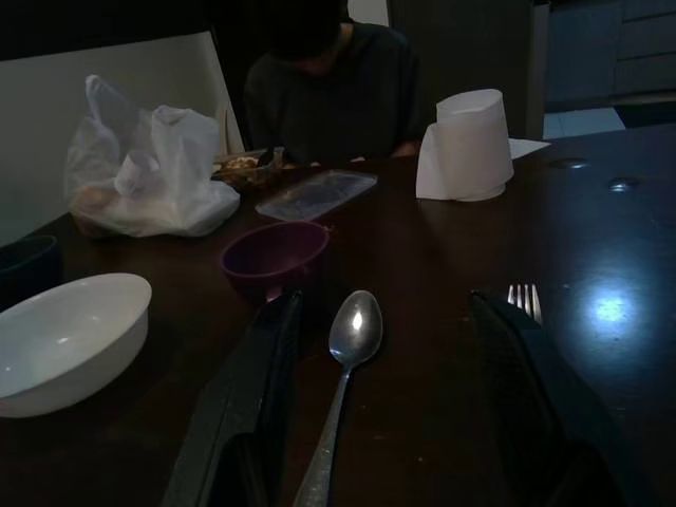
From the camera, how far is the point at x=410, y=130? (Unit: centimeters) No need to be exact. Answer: The point at x=410, y=130 sits about 101 centimeters away.
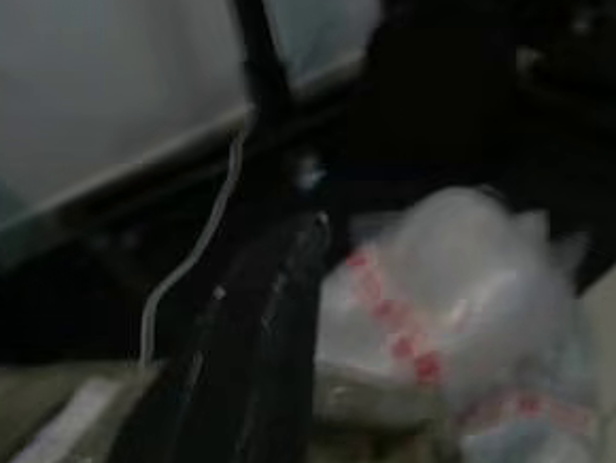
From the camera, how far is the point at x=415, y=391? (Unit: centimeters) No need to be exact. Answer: The point at x=415, y=391 sits about 80 centimeters away.
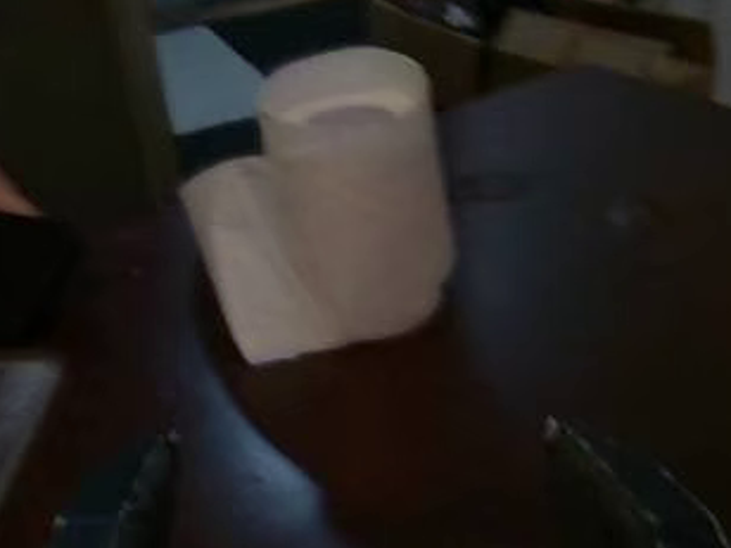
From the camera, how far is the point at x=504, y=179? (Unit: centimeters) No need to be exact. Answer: The point at x=504, y=179 sits about 59 centimeters away.
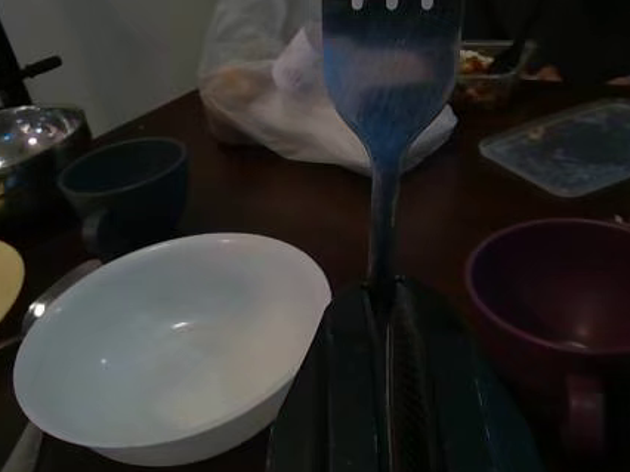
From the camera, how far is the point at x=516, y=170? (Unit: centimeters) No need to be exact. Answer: The point at x=516, y=170 sits about 49 centimeters away.
